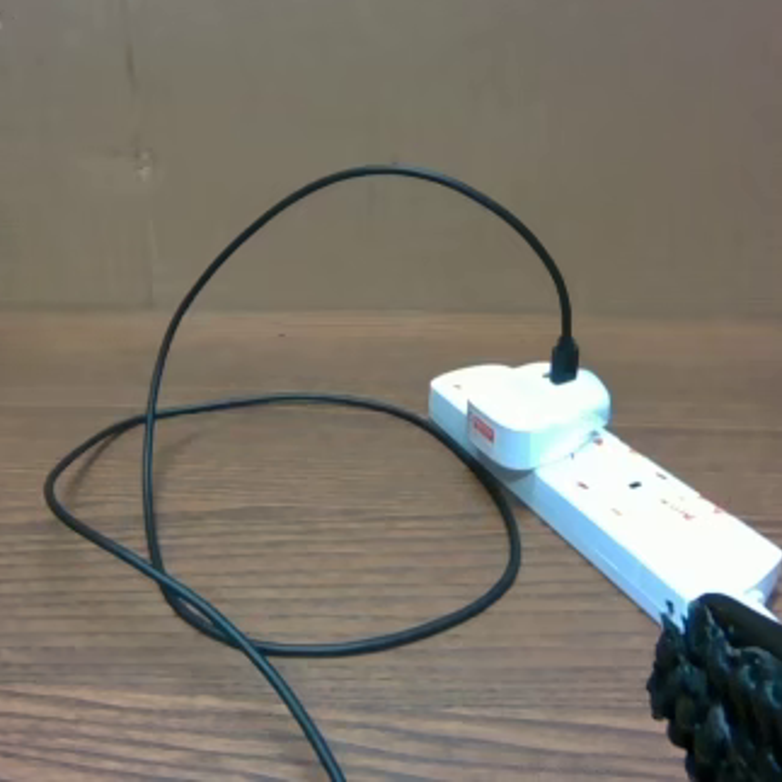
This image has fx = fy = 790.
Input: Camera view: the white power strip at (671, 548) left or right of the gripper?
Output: Right
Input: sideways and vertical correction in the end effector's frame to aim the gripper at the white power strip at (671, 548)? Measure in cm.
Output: Right: 16 centimeters, then down: 15 centimeters
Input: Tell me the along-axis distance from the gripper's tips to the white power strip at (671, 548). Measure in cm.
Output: 20 centimeters
